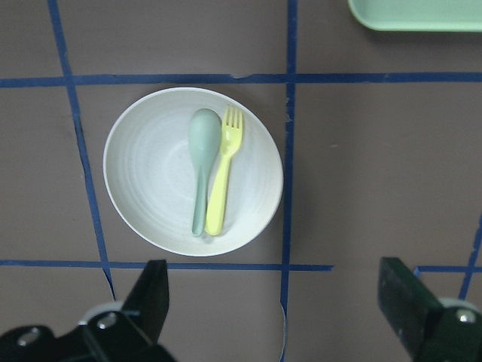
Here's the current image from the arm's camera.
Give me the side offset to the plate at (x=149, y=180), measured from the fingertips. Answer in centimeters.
left 13.2 cm
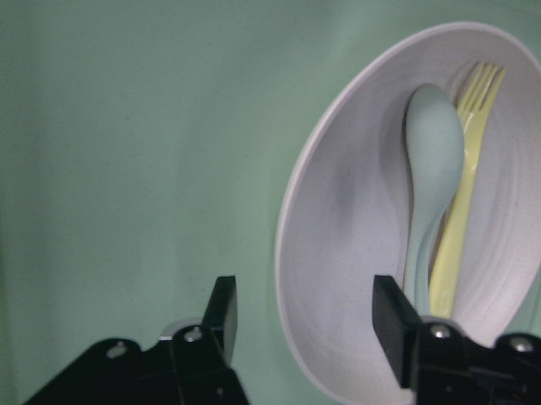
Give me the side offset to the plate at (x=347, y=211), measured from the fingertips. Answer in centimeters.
right 2.2 cm
